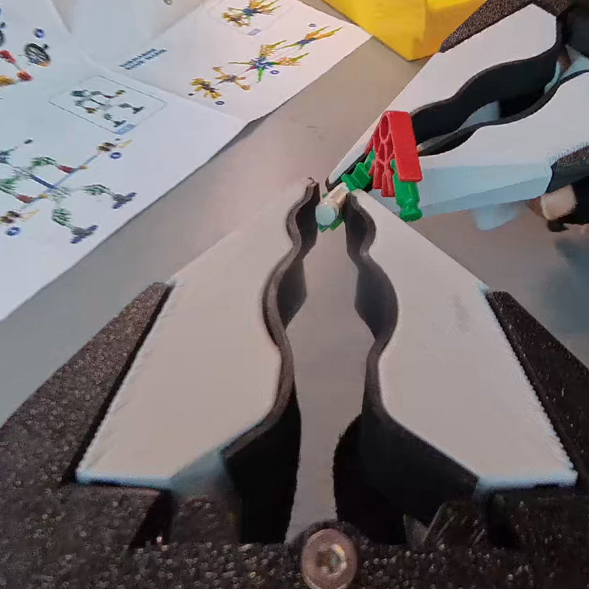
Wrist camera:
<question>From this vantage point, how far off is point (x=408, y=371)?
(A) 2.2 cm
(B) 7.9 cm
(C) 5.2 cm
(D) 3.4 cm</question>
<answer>B</answer>
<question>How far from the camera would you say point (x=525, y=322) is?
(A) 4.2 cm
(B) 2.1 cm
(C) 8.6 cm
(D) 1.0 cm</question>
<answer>C</answer>
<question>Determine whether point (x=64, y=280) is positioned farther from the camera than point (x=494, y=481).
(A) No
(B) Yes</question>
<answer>B</answer>
